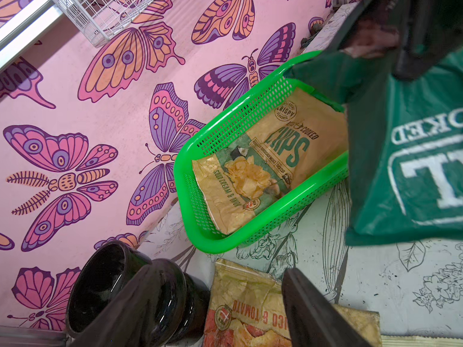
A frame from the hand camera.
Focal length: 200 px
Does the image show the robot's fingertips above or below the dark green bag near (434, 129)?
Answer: The robot's fingertips appear below the dark green bag near (434, 129) in the image.
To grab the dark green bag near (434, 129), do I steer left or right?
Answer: It's right for the dark green bag near (434, 129).
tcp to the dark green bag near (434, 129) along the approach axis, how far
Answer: About 0.049 m.
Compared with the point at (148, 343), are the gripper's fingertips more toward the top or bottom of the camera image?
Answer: The gripper's fingertips are closer to the top edge than the point at (148, 343).
